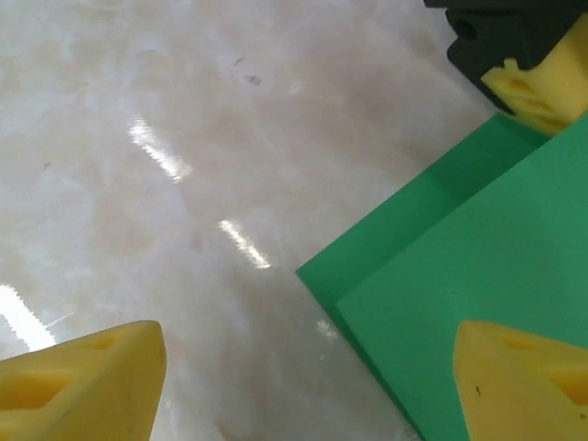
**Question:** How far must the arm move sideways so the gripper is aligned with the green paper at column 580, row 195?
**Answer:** Something like 7.7 cm to the right.

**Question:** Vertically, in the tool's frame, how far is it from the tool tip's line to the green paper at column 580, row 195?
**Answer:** Should be 1.2 cm up.

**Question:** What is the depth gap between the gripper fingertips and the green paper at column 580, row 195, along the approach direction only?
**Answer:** Looks like 4.2 cm.

